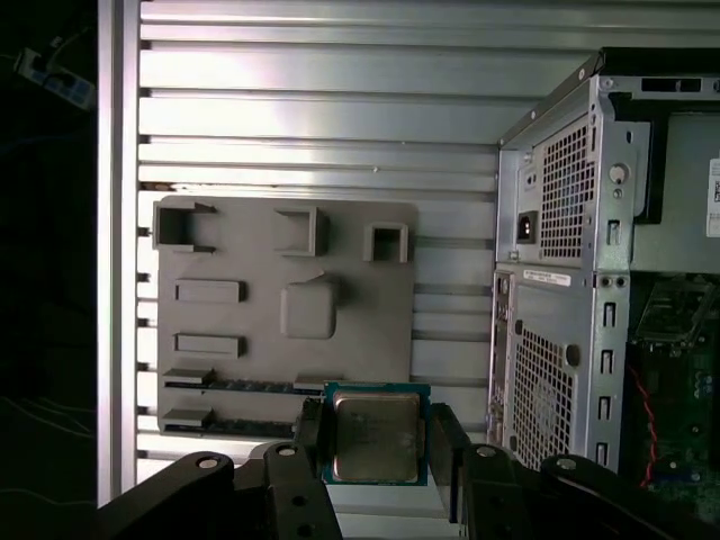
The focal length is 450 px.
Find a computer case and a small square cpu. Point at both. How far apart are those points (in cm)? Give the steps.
Computer case: at (563, 191), depth ≈ 27.4 cm
Small square cpu: at (376, 433), depth ≈ 15.3 cm
Offset in the image plane ≈ 16.1 cm
Depth offset = 27.4 - 15.3 = 12.1 cm
Distance = √(offset in the image plane² + depth offset²) = √(16.1² + 12.1²) = 20.1 cm
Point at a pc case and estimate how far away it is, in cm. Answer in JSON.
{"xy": [551, 281], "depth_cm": 25.0}
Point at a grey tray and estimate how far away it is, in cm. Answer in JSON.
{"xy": [225, 246], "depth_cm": 37.7}
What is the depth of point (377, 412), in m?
0.15
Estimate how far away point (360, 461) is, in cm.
15.4
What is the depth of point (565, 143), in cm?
27.2
